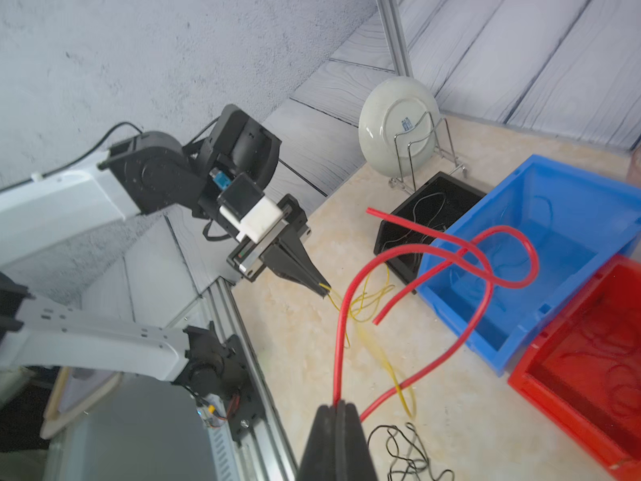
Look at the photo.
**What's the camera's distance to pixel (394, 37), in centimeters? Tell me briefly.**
Pixel (394, 37) lies at roughly 65.8 cm from the camera.

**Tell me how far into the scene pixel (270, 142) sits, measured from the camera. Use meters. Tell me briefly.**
Pixel (270, 142) has a depth from the camera of 0.322 m.

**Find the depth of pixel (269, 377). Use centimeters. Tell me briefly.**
Pixel (269, 377) lies at roughly 51.0 cm from the camera.

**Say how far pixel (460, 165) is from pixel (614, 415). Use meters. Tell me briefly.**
Going straight from pixel (460, 165) to pixel (614, 415) covers 0.420 m.

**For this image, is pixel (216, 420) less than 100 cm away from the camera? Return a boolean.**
True

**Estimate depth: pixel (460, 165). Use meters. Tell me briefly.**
Pixel (460, 165) lies at roughly 0.537 m from the camera.

